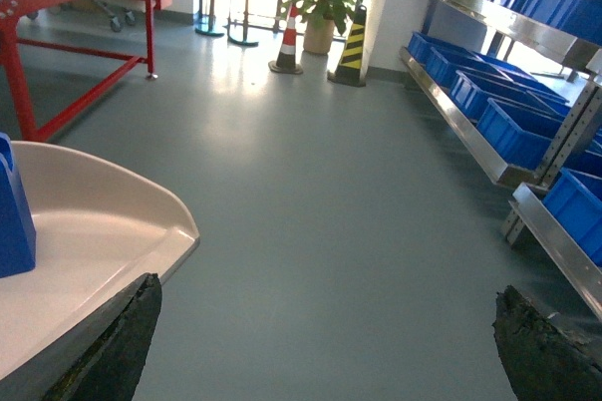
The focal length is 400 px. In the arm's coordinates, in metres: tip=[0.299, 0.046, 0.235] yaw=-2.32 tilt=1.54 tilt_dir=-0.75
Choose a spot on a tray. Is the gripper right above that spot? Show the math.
Tray: pixel (75, 237)
Going straight down, the gripper lands: below the picture
Offset right in the picture ≈ -0.151 m
Offset up in the picture ≈ 0.141 m
Picture right, in the arm's axes = (cos(yaw), sin(yaw)) = (cos(-2.32), sin(-2.32)) = (-0.681, -0.732)
Picture up, in the arm's axes = (-sin(yaw), cos(yaw)) = (0.732, -0.681)
Move = offset right × picture right + offset up × picture up = -0.151 × (-0.681, -0.732) + 0.141 × (0.732, -0.681) = (0.206, 0.015) m
New position = tip + move = (0.299, 0.046) + (0.206, 0.015) = (0.505, 0.061) m
Length of the move = √(0.206² + 0.015²) = 0.207 m
Lined up (within 0.02 m)? 0.207 ≥ 0.02, so no
